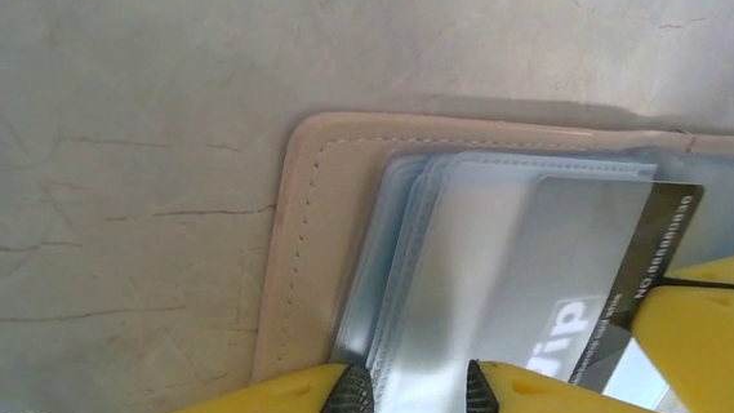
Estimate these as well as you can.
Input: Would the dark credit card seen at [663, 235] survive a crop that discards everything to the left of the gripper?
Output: yes
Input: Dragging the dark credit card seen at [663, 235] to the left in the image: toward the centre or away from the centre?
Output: toward the centre
